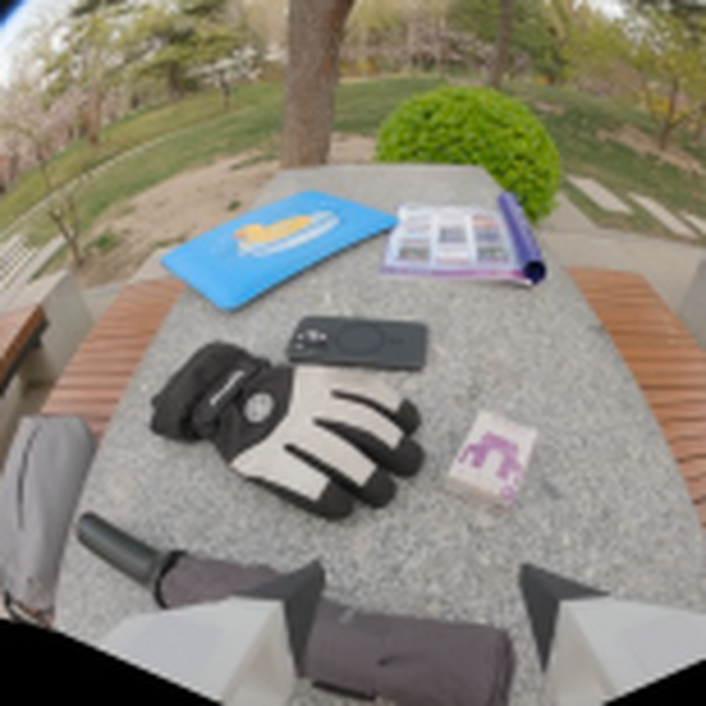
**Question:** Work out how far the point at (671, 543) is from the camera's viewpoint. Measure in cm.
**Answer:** 21.9

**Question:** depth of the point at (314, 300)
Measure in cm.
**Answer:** 51.2

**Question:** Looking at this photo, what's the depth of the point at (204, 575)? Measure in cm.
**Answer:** 20.8

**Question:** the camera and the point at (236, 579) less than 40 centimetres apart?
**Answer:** Yes

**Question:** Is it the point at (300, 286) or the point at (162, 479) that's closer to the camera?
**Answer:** point at (162, 479)

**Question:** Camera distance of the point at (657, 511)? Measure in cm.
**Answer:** 24.5

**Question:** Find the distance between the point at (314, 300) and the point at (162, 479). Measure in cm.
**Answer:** 28.8

